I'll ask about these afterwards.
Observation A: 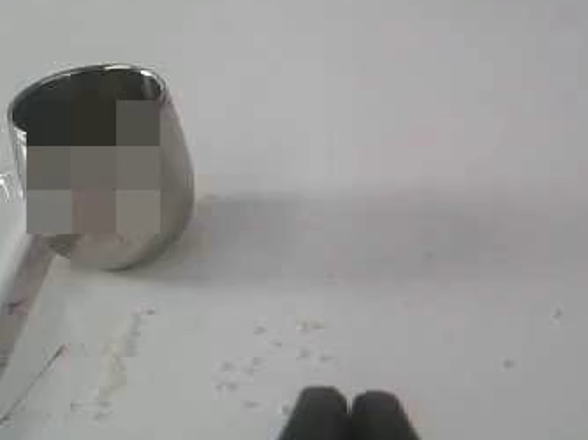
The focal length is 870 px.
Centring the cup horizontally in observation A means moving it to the right.
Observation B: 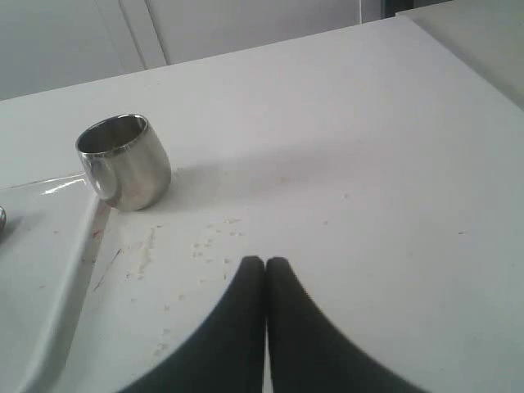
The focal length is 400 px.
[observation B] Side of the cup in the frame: left.
